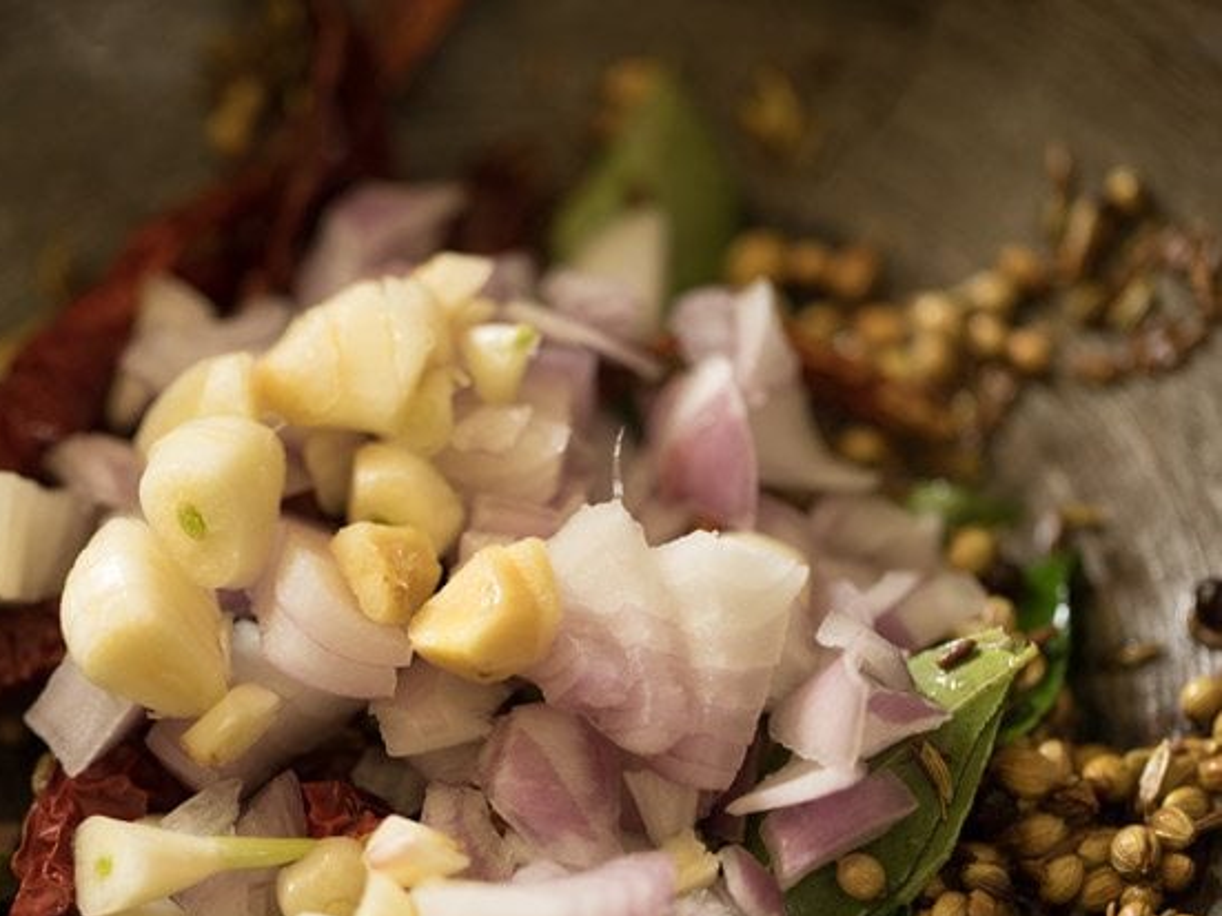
approx. length of the chopped garlic at (145, 624) - 1.5 cm
the chopped garlic at (145, 624) width - 1.1 cm
camera range to the chopped garlic at (145, 624) - 19.6 cm
range the curry leaf at (930, 786) to the wrinkled chili skin at (52, 879) - 6.7 cm
